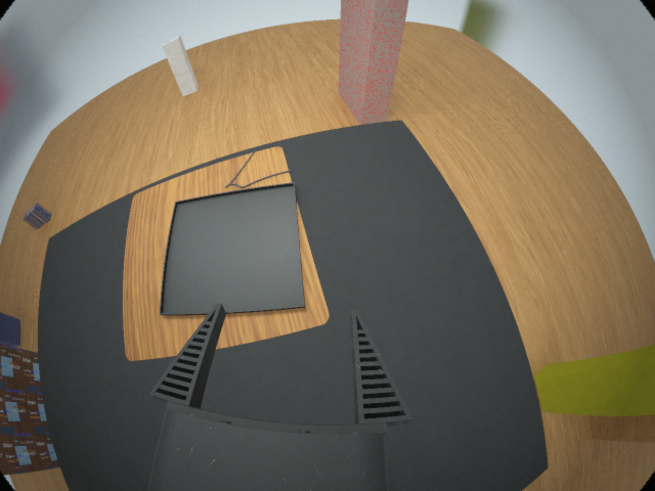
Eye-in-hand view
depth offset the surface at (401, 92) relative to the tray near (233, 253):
1475mm
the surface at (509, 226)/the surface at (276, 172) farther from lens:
the surface at (509, 226)
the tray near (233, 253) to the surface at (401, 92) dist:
2205mm
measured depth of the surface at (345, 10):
1103mm
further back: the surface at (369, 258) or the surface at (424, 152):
the surface at (424, 152)
